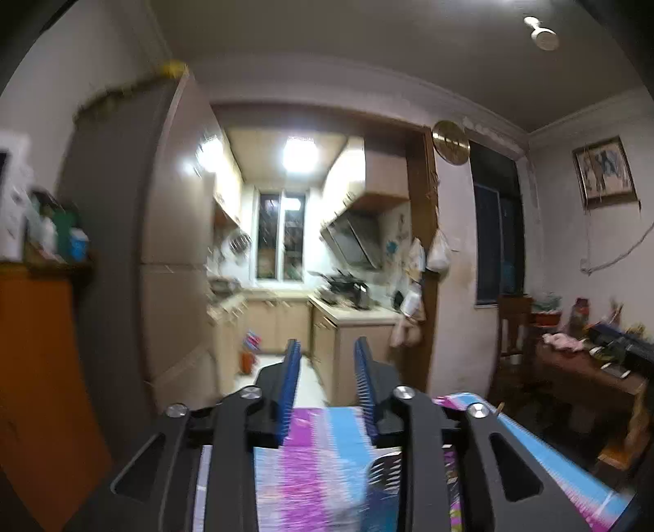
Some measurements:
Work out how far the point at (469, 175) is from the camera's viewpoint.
About 1.51 m.
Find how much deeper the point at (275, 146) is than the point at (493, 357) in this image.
About 0.66 m.
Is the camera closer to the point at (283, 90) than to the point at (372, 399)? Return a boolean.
False
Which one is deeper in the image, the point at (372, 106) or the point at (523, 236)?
The point at (523, 236).
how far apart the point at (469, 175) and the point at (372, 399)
About 1.94 m.
